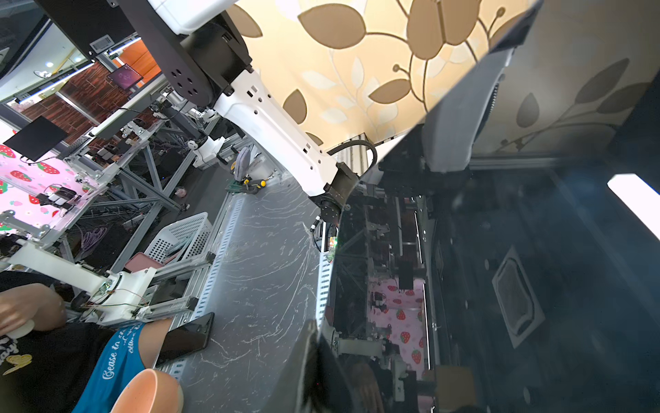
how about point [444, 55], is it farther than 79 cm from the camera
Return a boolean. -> false
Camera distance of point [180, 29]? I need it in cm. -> 24.8 cm
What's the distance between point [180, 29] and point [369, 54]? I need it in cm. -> 42.9 cm
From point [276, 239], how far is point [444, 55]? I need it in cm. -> 60.3 cm
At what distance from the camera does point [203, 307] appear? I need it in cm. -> 59.8 cm
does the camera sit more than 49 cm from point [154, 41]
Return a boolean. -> false
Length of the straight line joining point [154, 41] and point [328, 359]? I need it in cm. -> 34.6 cm
